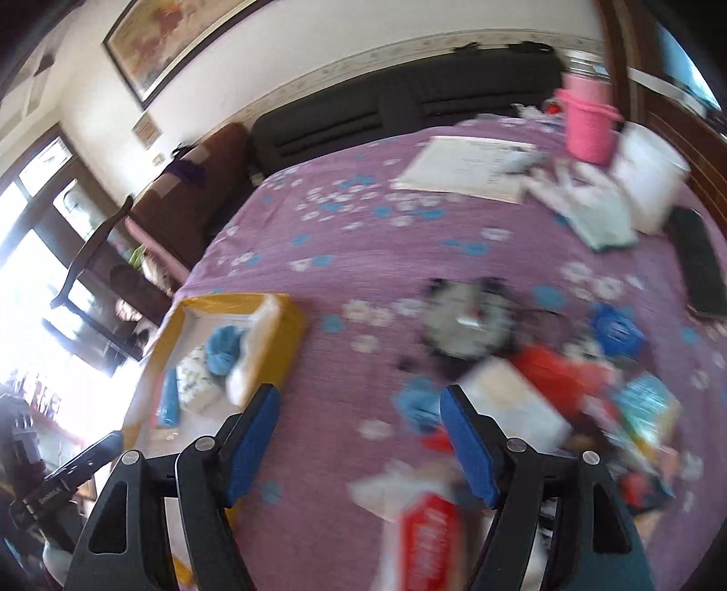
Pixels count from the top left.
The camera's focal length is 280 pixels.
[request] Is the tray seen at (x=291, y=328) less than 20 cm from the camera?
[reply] Nope
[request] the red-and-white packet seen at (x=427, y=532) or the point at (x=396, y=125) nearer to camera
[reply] The red-and-white packet seen at (x=427, y=532)
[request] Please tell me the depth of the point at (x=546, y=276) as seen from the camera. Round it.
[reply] 22 cm
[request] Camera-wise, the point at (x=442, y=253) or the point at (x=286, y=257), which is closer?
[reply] The point at (x=442, y=253)
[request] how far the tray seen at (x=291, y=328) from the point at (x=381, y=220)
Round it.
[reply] 18 cm
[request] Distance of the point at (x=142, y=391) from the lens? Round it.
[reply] 30 cm
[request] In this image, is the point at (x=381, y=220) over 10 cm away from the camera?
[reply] Yep
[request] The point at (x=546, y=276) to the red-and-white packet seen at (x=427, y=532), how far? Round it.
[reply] 23 cm
